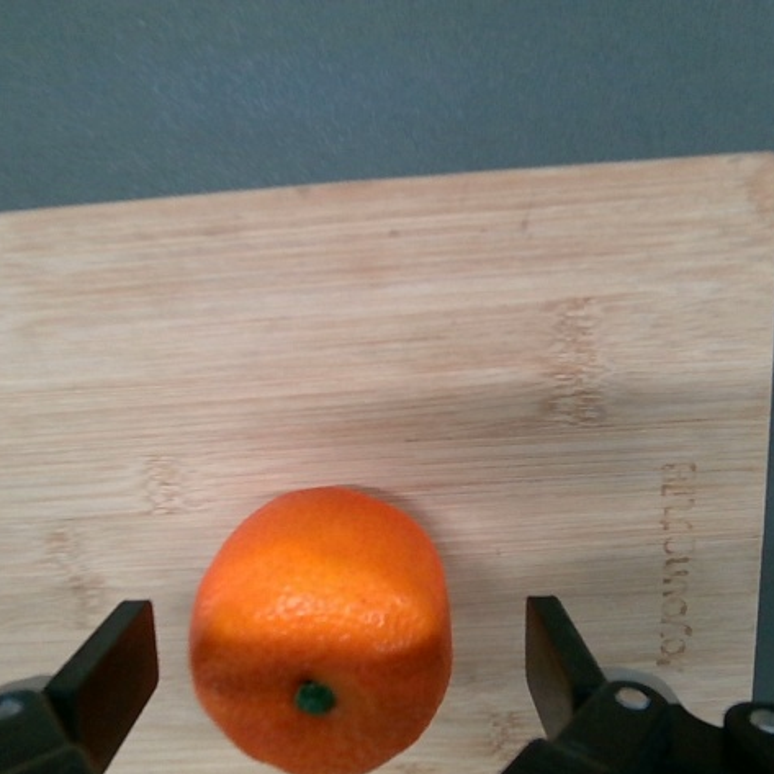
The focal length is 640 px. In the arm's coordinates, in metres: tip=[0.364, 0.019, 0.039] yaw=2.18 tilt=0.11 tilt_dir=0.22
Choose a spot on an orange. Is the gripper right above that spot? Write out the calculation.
Orange: pixel (321, 625)
Going straight down, the gripper lands at: (343, 639)
Error right in the picture ≈ -0.002 m
Error up in the picture ≈ 0.016 m
Picture right, in the arm's axes = (cos(yaw), sin(yaw)) = (cos(2.18), sin(2.18)) = (-0.572, 0.820)
Picture up, in the arm's axes = (-sin(yaw), cos(yaw)) = (-0.820, -0.572)
Move = error right × picture right + error up × picture up = -0.002 × (-0.572, 0.820) + 0.016 × (-0.820, -0.572) = (-0.012, -0.011) m
Goal = tip + move = (0.364, 0.019) + (-0.012, -0.011) = (0.352, 0.008) m
Length of the move = √((-0.012)² + (-0.011)²) = 0.016 m
Lined up (within 0.02 m)? 0.016 < 0.02, so yes
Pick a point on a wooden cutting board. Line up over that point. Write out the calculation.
Wooden cutting board: pixel (526, 355)
Going straight down, the gripper lands at: (343, 639)
Error right in the picture ≈ 0.051 m
Error up in the picture ≈ 0.069 m
Picture right, in the arm's axes = (cos(yaw), sin(yaw)) = (cos(2.18), sin(2.18)) = (-0.572, 0.820)
Picture up, in the arm's axes = (-sin(yaw), cos(yaw)) = (-0.820, -0.572)
Move = error right × picture right + error up × picture up = 0.051 × (-0.572, 0.820) + 0.069 × (-0.820, -0.572) = (-0.086, 0.002) m
Goal = tip + move = (0.364, 0.019) + (-0.086, 0.002) = (0.278, 0.021) m
Length of the move = √((-0.086)² + 0.002²) = 0.086 m
Lined up before moving (within 0.02 m)? 0.086 ≥ 0.02, so no
